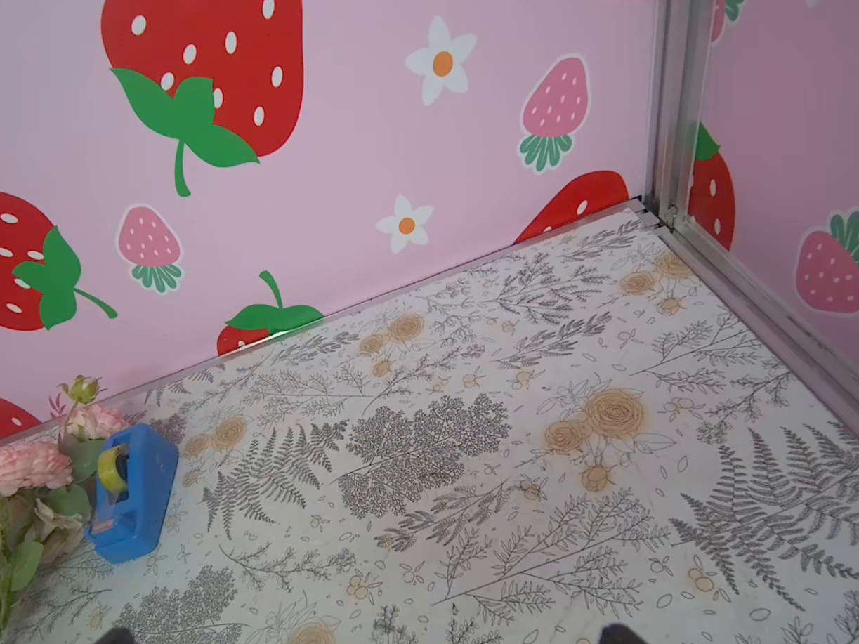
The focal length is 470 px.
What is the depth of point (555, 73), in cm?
44.7
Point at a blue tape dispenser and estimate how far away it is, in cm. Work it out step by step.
Pixel: (135, 468)
Opposite edges: (98, 487), (168, 502)
Span in pixels = sqrt((168 - 98)^2 + (502 - 487)^2) = 72 px
Real span: about 6.6 cm
Distance from the camera = focal length * real span / span in pixels = 470 * 6.6 / 72 = 43.1 cm
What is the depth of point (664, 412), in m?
0.352
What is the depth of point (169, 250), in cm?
53.0
